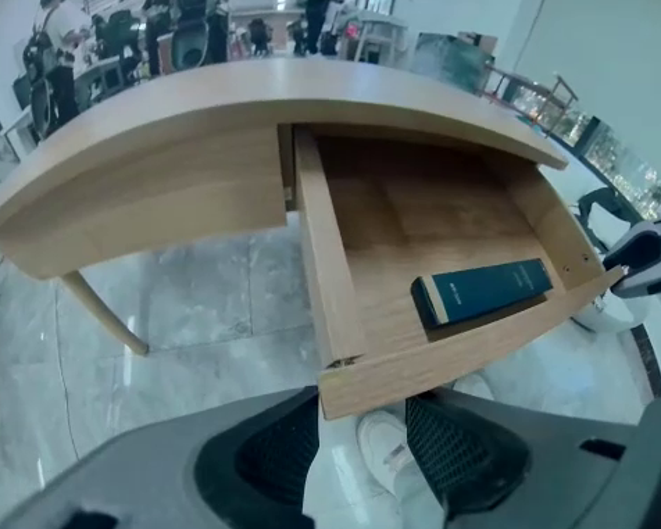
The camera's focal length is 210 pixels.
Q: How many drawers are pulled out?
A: One drawer.
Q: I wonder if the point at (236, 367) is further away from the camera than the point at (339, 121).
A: Yes
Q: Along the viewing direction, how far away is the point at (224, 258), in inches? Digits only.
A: 23.3
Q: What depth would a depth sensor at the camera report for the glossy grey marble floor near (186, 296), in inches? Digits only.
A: 20.3
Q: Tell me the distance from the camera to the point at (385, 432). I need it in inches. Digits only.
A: 12.0
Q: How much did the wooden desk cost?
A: The photo can't show what the desk cost.
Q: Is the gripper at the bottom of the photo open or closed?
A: It is open.
